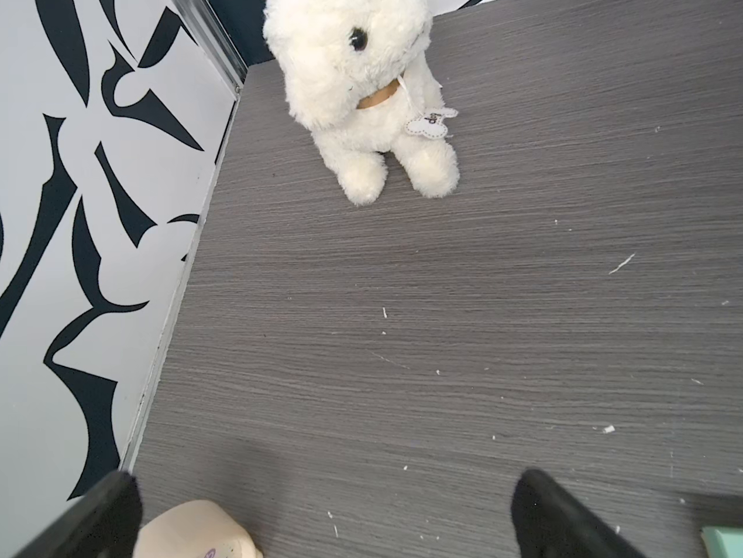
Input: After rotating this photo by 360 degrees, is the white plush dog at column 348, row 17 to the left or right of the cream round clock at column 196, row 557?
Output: right
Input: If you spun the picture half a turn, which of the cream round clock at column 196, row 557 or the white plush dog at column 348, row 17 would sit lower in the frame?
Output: the white plush dog
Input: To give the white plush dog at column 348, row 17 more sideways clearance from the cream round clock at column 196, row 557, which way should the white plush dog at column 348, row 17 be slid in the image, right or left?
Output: right
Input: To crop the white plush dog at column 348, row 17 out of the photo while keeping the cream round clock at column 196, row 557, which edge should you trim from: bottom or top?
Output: top
